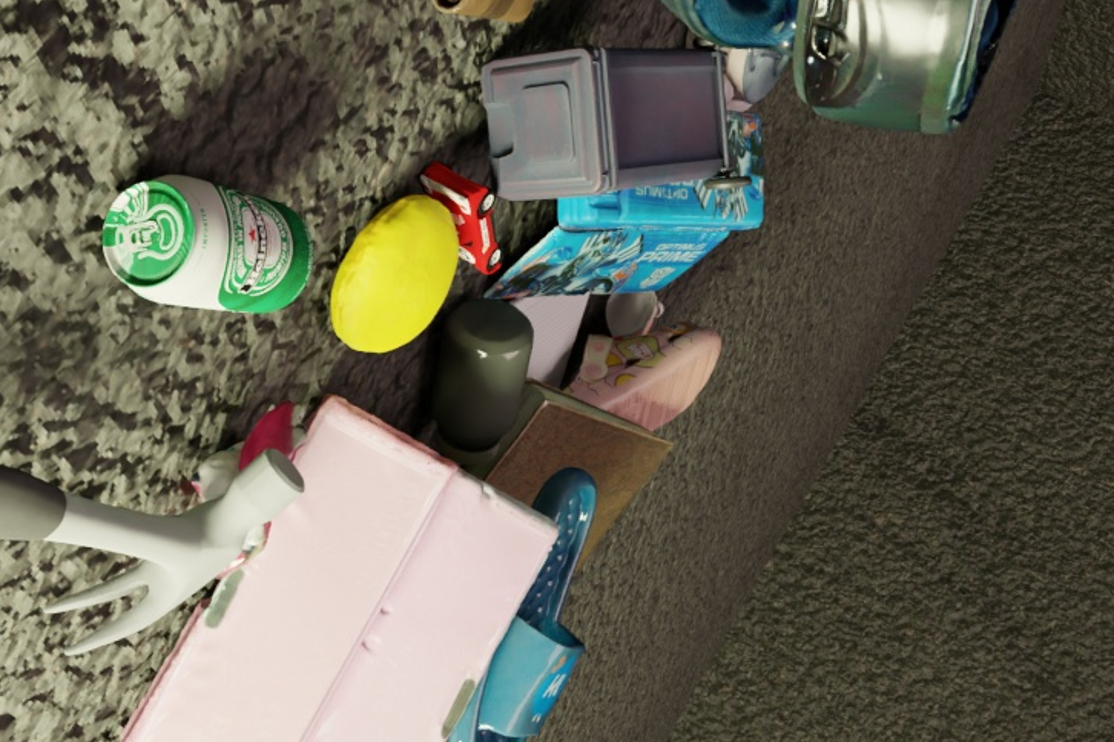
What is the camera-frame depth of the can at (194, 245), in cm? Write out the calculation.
Edges: (100, 231), (312, 258)
Real span parallel to the image plane ≈ 9.2 cm
Span in pixels = √((312 − 100)² + (258 − 231)²) = 214 px
Focal length ≈ 1410 px
Distance from the camera = focal length × real span ÷ span in pixels = 1410 × 9.2 ÷ 214 = 60.6 cm
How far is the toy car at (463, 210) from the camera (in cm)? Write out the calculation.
Edges: (435, 161), (494, 273)
Real span parallel to the image plane ≈ 7.5 cm
Span in pixels = √((494 − 435)² + (273 − 161)²) = 127 px
Distance from the camera = focal length × real span ÷ span in pixels = 1410 × 7.5 ÷ 127 = 83.3 cm
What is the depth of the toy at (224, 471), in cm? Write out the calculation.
Edges: (195, 496), (306, 409)
Real span parallel to the image plane ≈ 7.2 cm
Span in pixels = √((306 − 195)² + (496 − 409)²) = 141 px
Distance from the camera = focal length × real span ÷ span in pixels = 1410 × 7.2 ÷ 141 = 72.0 cm
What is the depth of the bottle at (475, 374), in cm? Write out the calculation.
Edges: (493, 299), (464, 466)
Real span parallel to the image plane ≈ 11.3 cm
Span in pixels = √((493 − 464)² + (466 − 299)²) = 169 px
Distance from the camera = focal length × real span ÷ span in pixels = 1410 × 11.3 ÷ 169 = 94.3 cm
